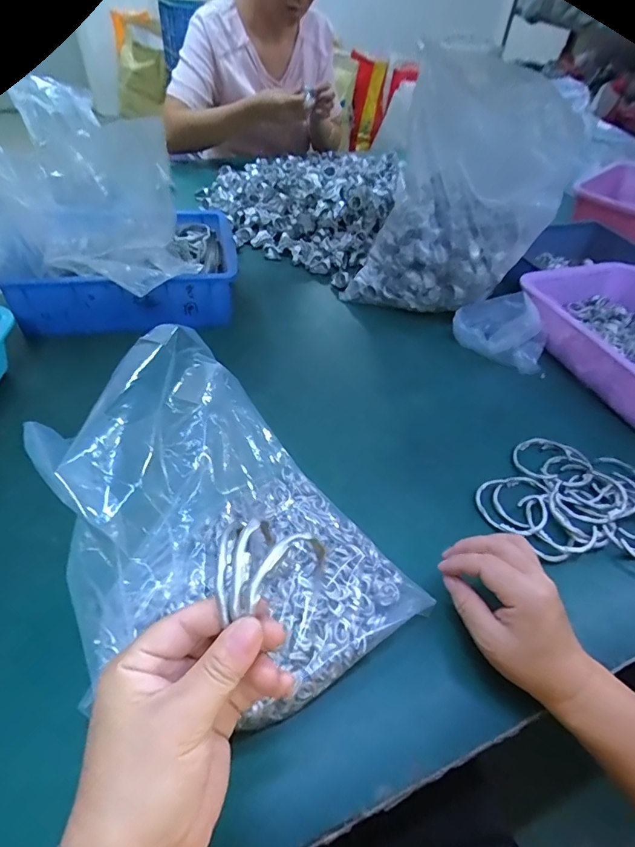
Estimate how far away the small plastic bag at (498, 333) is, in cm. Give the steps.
Opposite edges: (452, 333), (543, 333)
Physical span: about 12.8 cm
Span in pixels = 543 - 452 = 91 px
Focal length: about 450 px
Depth = focal length * physical span / span in pixels = 450 * 12.8 / 91 = 63.3 cm
